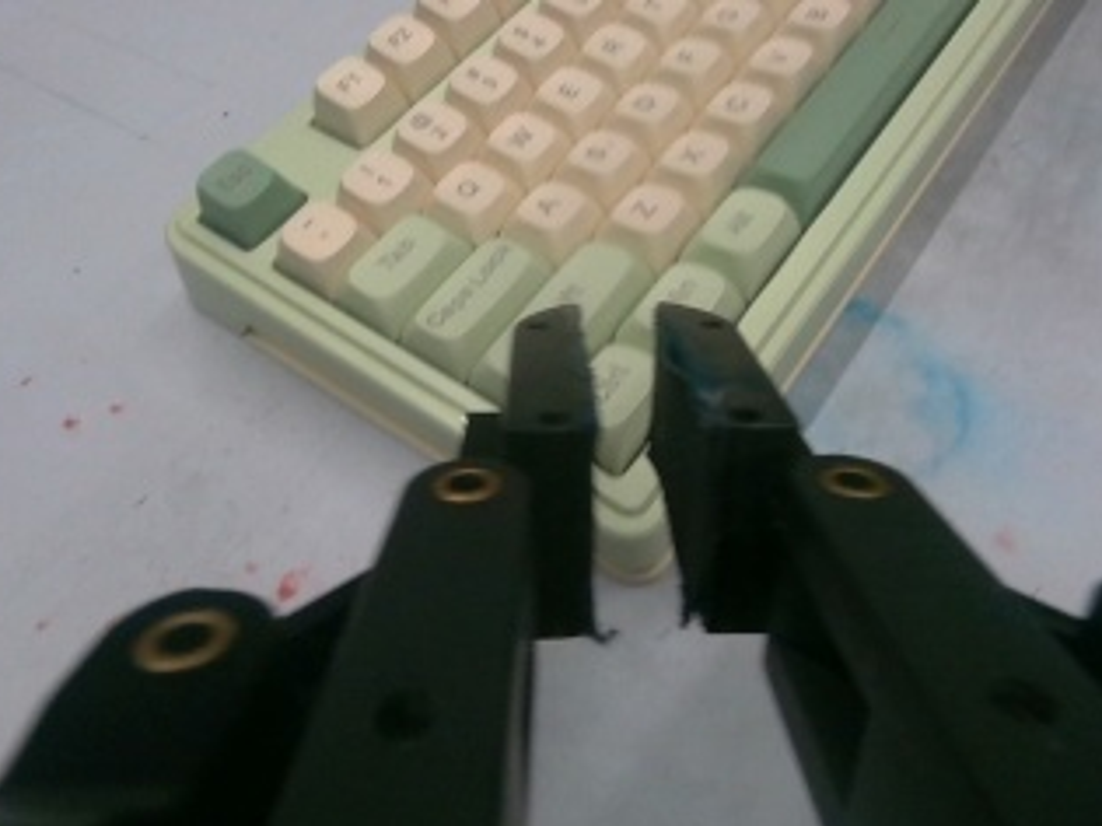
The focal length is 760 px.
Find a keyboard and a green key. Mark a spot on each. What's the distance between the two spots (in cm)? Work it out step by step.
Keyboard: pixel (606, 155), depth ≈ 16.9 cm
Green key: pixel (250, 201), depth ≈ 17.0 cm
Gap across the image ≈ 8.1 cm
Depth gap = 17.0 - 16.9 = 0.1 cm
Distance = √(gap across the image² + depth gap²) = √(8.1² + 0.1²) = 8.1 cm
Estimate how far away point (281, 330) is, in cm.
17.0
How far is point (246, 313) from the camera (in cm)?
17.8
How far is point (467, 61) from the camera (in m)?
0.186
